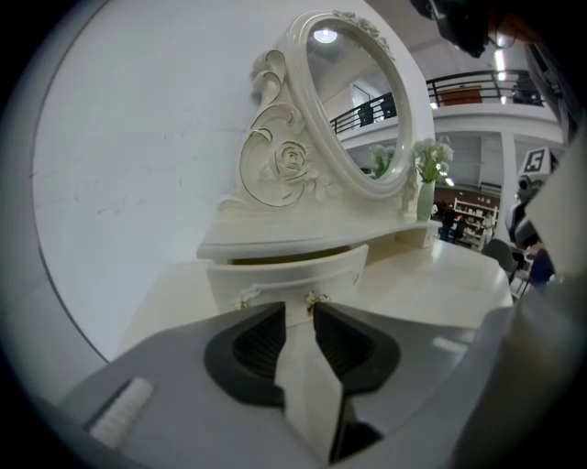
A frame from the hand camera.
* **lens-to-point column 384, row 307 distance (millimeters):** 161
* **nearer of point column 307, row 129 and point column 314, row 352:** point column 314, row 352
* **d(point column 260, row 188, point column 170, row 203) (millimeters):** 171
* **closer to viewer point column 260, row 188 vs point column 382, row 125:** point column 260, row 188
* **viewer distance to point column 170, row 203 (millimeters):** 194
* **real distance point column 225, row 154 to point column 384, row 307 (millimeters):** 364
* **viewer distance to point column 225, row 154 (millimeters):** 220
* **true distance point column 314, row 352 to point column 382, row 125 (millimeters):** 4320
